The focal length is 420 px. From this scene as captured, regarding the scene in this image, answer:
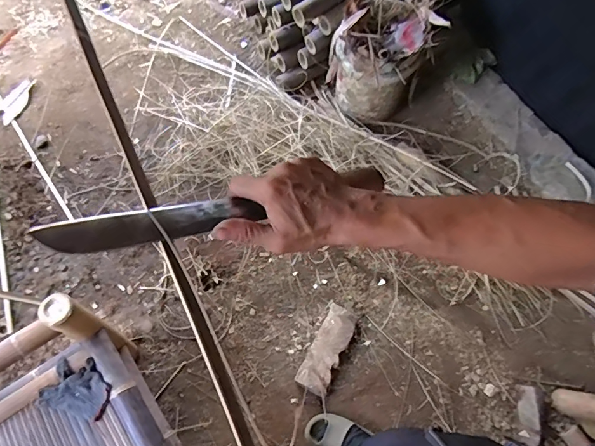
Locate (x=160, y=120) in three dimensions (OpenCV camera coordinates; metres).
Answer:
(-0.567, -0.416, 1.726)

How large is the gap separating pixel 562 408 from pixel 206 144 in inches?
58.83

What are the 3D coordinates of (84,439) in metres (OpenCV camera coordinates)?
(-0.503, 0.513, 0.920)

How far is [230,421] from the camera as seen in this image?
125.0 centimetres

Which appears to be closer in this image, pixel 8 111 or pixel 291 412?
pixel 291 412

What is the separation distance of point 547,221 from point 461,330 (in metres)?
1.185

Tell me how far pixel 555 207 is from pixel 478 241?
0.200ft

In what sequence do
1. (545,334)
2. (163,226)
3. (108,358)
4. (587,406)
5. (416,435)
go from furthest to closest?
1. (545,334)
2. (587,406)
3. (108,358)
4. (416,435)
5. (163,226)

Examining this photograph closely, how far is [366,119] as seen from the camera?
1.748 meters

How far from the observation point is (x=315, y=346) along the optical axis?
1.337m

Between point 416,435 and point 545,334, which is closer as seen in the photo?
point 416,435

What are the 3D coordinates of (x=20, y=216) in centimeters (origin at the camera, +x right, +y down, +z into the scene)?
(-105.9, -2.3, 153.3)

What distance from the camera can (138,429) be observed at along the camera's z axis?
3.082ft

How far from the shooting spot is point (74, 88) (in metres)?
1.799

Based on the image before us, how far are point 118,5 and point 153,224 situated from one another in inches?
83.76

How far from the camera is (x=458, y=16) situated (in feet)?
5.855

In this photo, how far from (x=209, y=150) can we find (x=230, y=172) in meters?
0.124

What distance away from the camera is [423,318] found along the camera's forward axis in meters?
1.432

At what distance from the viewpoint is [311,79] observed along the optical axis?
1788mm

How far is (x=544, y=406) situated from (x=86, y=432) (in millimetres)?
1312

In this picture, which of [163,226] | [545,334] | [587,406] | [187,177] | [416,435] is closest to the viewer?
[163,226]

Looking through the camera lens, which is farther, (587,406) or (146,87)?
(146,87)

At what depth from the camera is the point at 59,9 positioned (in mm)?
2038
